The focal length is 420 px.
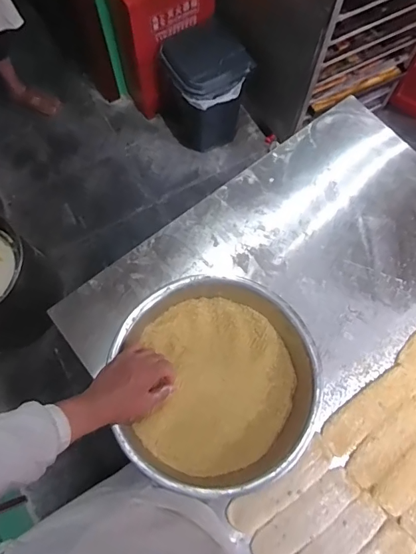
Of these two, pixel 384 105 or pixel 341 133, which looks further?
pixel 384 105

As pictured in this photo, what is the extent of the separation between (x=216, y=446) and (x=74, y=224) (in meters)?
1.288

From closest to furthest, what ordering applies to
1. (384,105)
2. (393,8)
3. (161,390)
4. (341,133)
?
(161,390)
(341,133)
(393,8)
(384,105)

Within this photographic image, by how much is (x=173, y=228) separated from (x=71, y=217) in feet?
3.442

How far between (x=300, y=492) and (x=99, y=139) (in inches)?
65.78

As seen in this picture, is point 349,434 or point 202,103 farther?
point 202,103

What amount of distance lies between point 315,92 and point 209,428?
1.306 meters

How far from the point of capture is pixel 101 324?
2.581 ft

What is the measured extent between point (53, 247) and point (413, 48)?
5.110ft

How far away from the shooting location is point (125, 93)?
192.5 cm

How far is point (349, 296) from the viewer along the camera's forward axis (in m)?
0.810

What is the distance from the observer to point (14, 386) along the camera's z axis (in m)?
1.562

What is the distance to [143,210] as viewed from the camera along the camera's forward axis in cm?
176.1

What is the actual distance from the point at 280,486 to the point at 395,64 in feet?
5.199

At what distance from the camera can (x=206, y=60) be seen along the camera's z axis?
5.016 feet

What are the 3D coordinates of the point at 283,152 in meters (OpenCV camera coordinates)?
(0.162, -0.268, 0.909)

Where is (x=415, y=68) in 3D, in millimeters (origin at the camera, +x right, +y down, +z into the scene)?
(831, -836, 1692)

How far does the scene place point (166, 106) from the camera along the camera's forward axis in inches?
71.84

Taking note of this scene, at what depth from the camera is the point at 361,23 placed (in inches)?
50.70

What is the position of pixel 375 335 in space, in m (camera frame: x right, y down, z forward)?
(0.310, 0.109, 0.786)

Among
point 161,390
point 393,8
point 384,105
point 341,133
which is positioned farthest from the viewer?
point 384,105

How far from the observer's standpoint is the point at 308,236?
849 mm

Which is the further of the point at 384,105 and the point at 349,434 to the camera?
the point at 384,105
